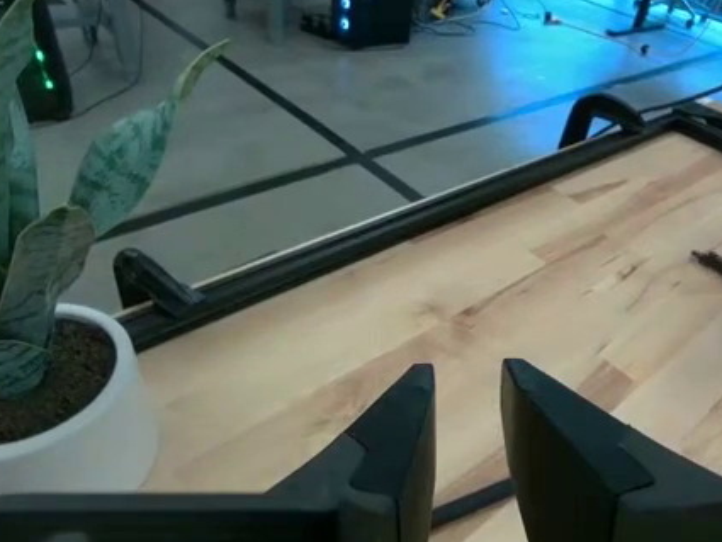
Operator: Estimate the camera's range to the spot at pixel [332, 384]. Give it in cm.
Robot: 36.7
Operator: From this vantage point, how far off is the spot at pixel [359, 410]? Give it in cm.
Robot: 35.2
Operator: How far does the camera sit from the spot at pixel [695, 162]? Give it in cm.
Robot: 67.0
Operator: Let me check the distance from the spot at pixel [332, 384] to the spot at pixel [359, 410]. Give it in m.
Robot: 0.027
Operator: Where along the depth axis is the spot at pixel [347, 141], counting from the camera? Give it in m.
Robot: 2.483
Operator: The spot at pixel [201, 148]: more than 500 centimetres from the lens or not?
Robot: No.
